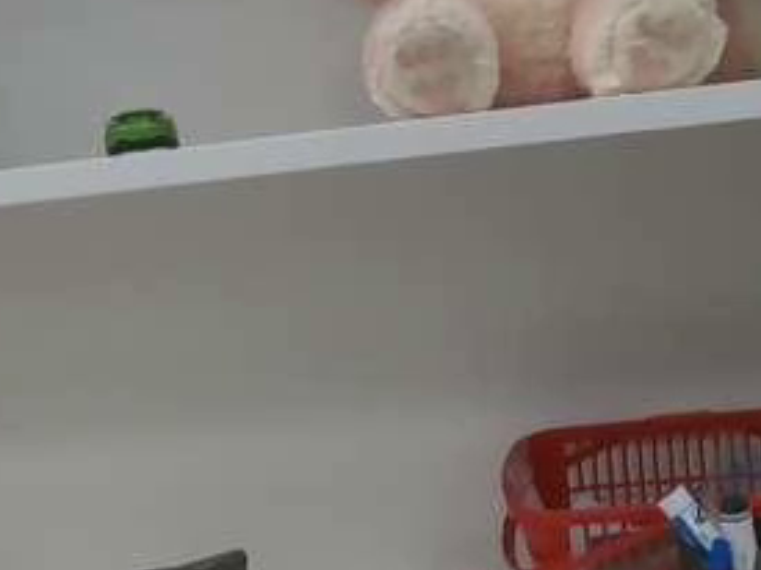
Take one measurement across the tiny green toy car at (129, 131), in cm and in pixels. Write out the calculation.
Physical span ≈ 3.9 cm
Endpoints: (104, 135), (175, 125)
Apparent span = sqrt((175 - 104)^2 + (135 - 125)^2) = 72 px
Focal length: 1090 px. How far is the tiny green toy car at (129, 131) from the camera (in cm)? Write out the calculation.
Depth = focal length * physical span / apparent span = 1090 * 3.9 / 72 = 59.0 cm
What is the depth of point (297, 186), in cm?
79.0
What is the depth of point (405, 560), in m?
0.838
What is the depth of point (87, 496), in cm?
85.2
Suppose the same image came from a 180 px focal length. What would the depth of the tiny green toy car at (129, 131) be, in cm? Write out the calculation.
Depth = focal length * physical span / apparent span = 180 * 3.9 / 72 = 9.8 cm
